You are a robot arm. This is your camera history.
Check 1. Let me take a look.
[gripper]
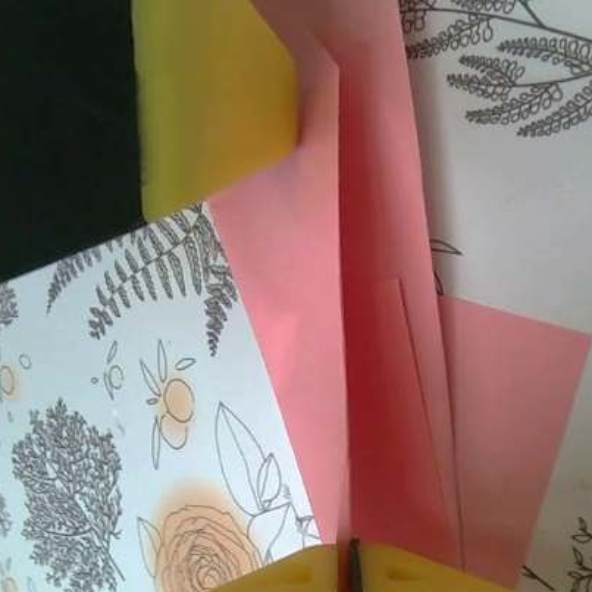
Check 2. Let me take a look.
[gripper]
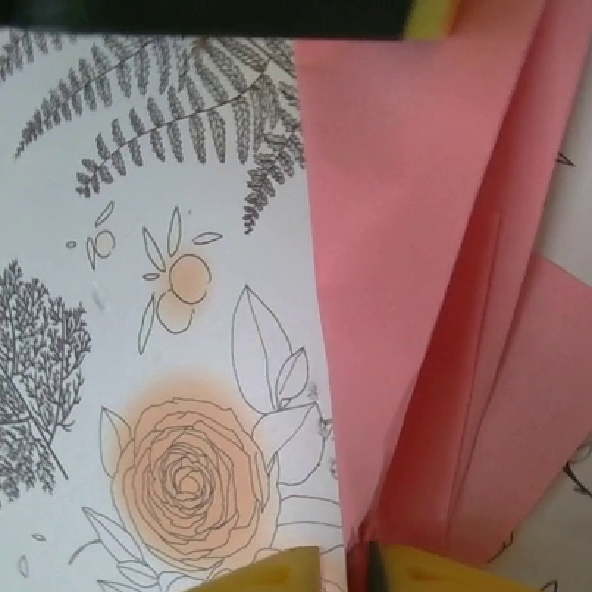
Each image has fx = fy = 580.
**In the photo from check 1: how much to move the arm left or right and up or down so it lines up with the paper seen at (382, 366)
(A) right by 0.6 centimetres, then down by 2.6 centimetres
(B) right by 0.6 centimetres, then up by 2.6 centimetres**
(B) right by 0.6 centimetres, then up by 2.6 centimetres

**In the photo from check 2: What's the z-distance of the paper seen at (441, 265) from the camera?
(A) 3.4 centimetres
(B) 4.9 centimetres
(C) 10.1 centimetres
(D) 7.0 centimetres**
(C) 10.1 centimetres

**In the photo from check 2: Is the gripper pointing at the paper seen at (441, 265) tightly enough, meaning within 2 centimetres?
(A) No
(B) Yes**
(A) No

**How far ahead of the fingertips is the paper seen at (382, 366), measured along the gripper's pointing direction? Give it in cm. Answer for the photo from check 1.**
2.3 centimetres

